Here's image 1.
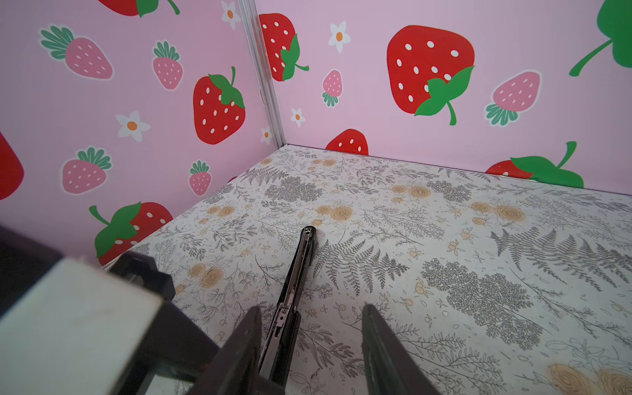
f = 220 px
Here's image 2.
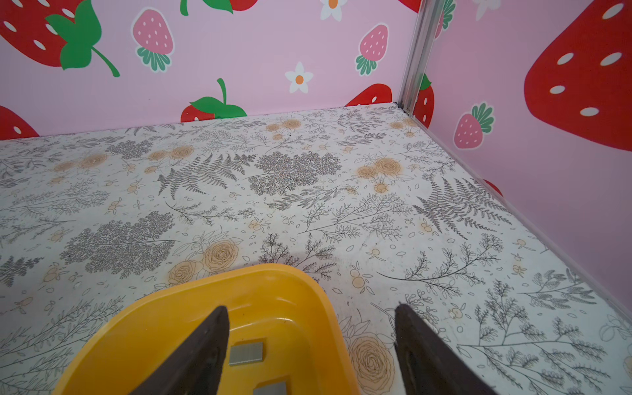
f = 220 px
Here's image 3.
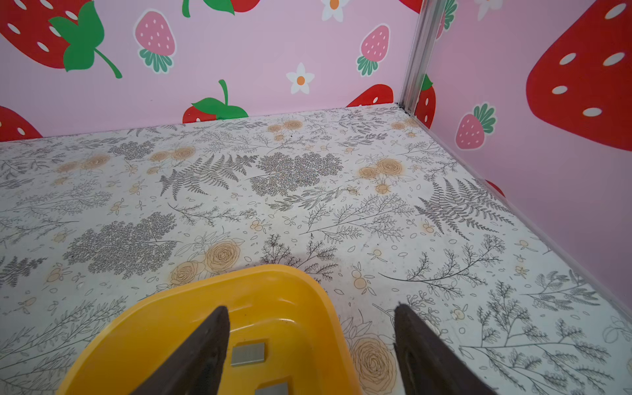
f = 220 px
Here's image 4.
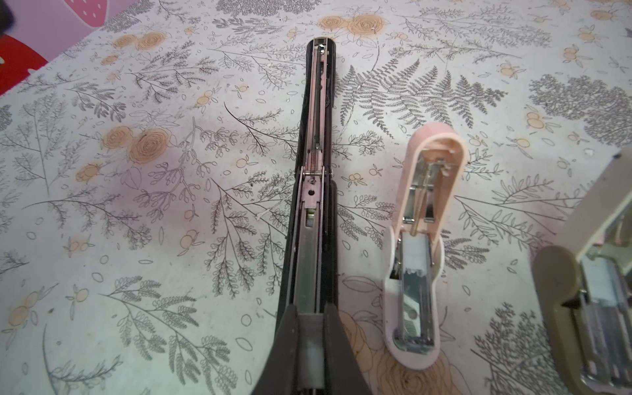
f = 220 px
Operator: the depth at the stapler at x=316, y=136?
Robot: Roughly 15.8 centimeters
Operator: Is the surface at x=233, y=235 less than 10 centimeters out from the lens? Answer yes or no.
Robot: No
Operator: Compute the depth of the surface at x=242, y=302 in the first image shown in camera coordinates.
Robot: Roughly 33.6 centimeters
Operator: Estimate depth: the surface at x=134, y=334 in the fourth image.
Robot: Roughly 13.6 centimeters
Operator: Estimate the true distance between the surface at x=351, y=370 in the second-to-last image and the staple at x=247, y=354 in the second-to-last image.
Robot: Roughly 9.8 centimeters
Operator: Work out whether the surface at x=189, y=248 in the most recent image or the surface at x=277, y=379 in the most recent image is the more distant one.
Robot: The surface at x=189, y=248 in the most recent image
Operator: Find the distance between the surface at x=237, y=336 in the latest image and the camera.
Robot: Roughly 13.0 centimeters
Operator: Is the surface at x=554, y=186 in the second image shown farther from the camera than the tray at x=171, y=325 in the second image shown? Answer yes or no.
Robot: Yes
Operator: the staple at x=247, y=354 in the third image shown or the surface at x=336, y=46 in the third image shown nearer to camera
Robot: The staple at x=247, y=354 in the third image shown
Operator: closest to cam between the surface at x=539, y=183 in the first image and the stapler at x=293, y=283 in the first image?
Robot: The stapler at x=293, y=283 in the first image
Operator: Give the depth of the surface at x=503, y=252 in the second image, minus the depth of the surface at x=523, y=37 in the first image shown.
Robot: -12.6 centimeters
